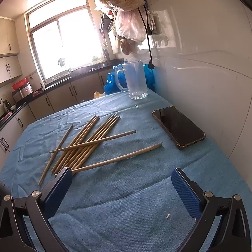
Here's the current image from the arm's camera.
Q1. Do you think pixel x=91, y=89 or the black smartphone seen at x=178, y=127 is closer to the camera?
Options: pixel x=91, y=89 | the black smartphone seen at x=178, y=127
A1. the black smartphone seen at x=178, y=127

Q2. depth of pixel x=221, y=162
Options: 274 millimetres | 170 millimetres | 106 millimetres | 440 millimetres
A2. 170 millimetres

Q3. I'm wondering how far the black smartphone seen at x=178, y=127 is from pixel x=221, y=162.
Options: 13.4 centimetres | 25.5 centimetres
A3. 13.4 centimetres

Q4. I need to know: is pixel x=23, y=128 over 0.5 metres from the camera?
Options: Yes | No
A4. Yes

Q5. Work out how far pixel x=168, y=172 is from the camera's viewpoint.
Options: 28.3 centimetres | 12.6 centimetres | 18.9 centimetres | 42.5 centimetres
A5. 18.9 centimetres

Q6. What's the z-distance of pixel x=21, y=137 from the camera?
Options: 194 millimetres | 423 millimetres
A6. 423 millimetres

